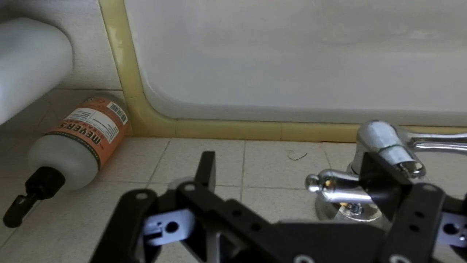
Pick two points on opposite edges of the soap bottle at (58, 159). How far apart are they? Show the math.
True size ≈ 6.4 cm
Edges: (40, 137), (81, 187)
Size in the image = √((81 − 40)² + (187 − 137)²) = 65 px
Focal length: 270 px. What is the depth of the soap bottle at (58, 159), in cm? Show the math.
Depth = focal length × true size / size in the image = 270 × 6.4 / 65 = 26.6 cm
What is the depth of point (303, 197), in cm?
29.3
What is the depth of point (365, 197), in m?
0.170
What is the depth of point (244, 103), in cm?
38.3
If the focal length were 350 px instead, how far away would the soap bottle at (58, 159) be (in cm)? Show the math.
Depth = focal length × true size / size in the image = 350 × 6.4 / 65 = 34.5 cm
